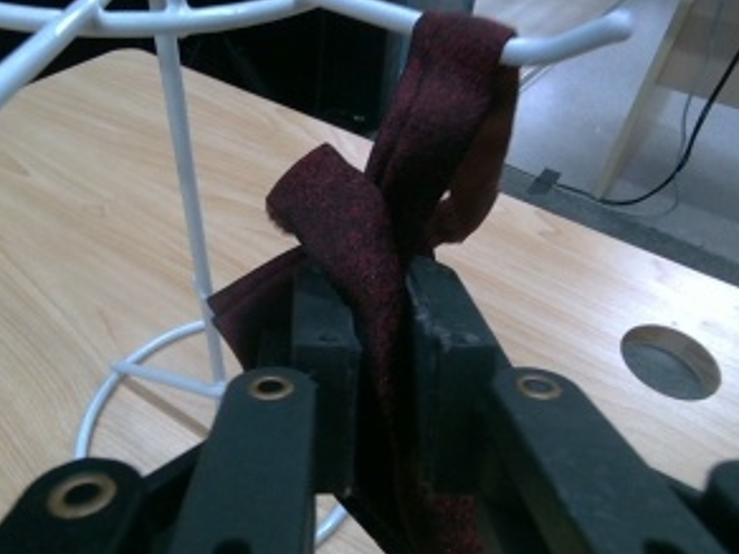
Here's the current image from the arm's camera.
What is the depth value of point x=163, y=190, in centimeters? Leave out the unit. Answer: 37.8
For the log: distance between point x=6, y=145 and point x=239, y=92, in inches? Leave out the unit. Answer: 7.6
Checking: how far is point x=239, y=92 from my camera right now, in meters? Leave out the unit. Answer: 0.481
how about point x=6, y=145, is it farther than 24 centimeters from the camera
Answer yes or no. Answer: yes
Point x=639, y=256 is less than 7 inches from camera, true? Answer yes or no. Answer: no
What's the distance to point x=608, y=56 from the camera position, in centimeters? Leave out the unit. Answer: 218.0
